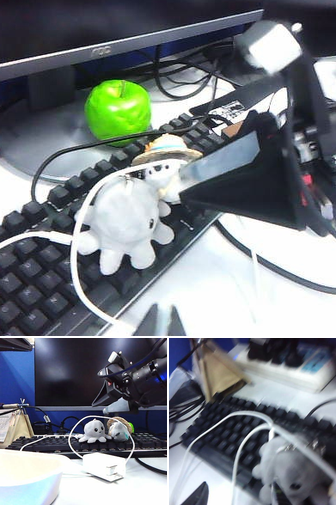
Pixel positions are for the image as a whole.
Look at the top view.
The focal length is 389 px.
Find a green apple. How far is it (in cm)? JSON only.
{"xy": [119, 110], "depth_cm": 45.8}
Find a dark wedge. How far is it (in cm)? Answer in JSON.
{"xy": [187, 189], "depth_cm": 28.4}
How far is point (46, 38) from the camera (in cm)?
37.4
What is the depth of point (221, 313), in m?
0.359
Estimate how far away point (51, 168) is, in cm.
45.3
